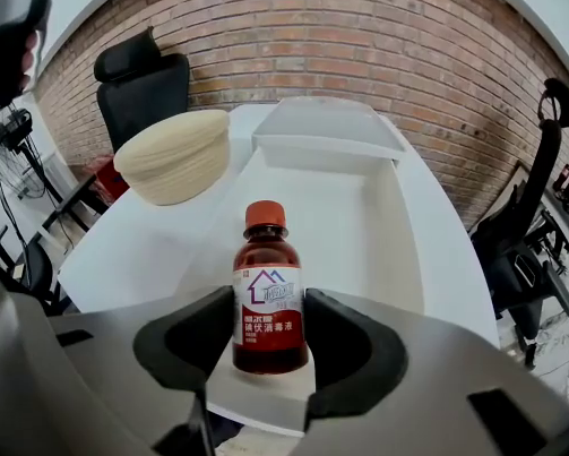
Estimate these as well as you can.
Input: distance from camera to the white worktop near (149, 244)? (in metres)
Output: around 0.188 m
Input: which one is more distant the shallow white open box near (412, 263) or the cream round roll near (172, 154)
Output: the cream round roll
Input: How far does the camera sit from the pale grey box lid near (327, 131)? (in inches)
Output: around 7.9 in
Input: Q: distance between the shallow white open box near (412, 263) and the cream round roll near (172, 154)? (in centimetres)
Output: around 27.8 cm
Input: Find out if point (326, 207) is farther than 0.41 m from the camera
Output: no
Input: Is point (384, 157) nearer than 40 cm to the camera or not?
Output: yes
